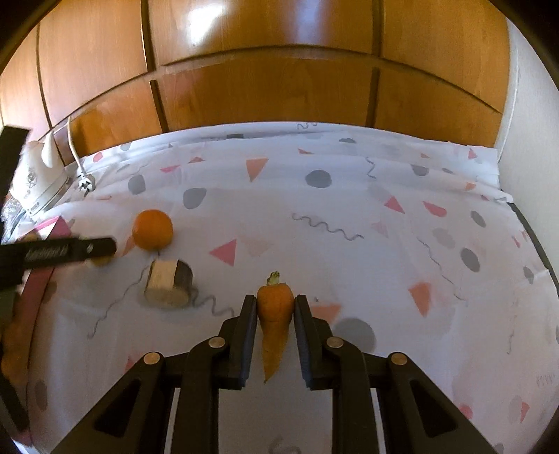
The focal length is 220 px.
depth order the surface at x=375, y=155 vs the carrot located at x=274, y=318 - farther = surface at x=375, y=155
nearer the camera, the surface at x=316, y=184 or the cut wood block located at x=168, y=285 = cut wood block located at x=168, y=285
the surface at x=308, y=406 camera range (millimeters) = 95
